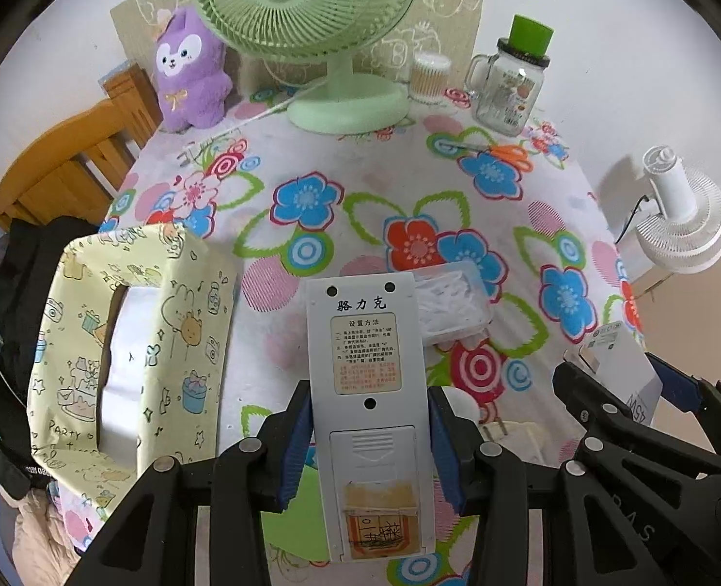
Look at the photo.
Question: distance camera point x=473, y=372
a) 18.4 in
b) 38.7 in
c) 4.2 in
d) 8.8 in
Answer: d) 8.8 in

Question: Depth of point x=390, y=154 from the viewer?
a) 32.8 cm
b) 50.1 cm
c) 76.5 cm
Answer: a) 32.8 cm

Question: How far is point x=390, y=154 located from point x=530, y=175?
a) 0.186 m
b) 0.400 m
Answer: a) 0.186 m

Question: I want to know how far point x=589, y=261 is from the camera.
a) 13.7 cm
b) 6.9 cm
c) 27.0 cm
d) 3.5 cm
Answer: c) 27.0 cm

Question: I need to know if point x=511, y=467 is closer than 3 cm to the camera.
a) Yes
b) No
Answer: b) No

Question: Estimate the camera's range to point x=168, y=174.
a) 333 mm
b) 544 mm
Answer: a) 333 mm

